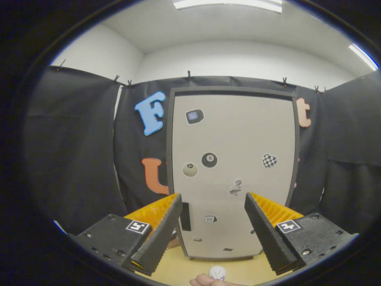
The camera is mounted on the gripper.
Operator: Work out how far the black ball sticker at 209,160 is from the camera's viewpoint. I need it in cm. No need to be exact.
Robot: 31
Operator: Tell me how far into the scene the shoe cabinet door at 233,170 sits, measured from the camera. I need it in cm. No need to be exact.
Robot: 30
Operator: How far from the camera would you say pixel 242,188 is in cm? No need to be exact.
Robot: 29
Operator: What distance separates pixel 193,132 from the camera in cm? No need to be exact.
Robot: 32
Operator: Please report the distance between the lens and pixel 316,105. I need it in cm. No need to be exact.
Robot: 68
Operator: When you look at this photo, can you tell me which of the two, pixel 126,97 or pixel 209,216, is positioned farther away from the camera that took it?
Robot: pixel 126,97
